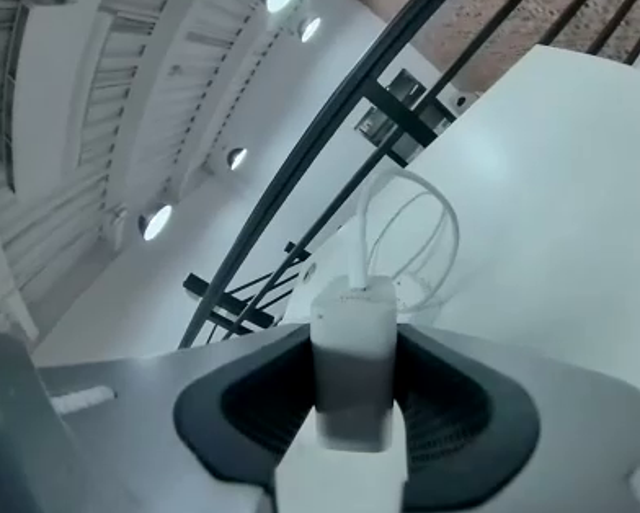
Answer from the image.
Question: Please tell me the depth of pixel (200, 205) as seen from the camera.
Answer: roughly 510 cm

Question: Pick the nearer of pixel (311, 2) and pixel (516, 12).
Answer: pixel (516, 12)

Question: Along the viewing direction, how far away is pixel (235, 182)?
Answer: roughly 601 cm

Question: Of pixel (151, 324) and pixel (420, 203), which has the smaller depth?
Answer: pixel (420, 203)

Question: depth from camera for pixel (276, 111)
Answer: roughly 486 cm

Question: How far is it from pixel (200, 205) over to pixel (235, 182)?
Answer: roughly 128 cm

